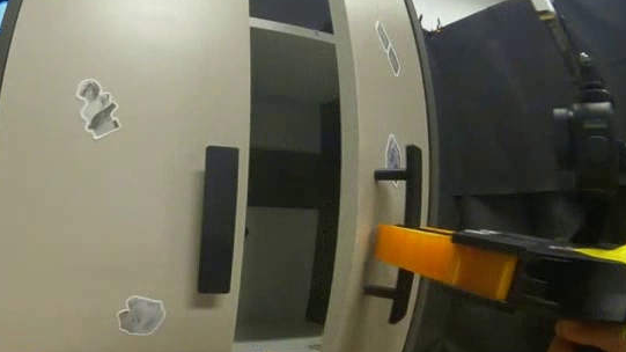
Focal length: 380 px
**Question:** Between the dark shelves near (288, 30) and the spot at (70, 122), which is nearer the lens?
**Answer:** That's the spot at (70, 122).

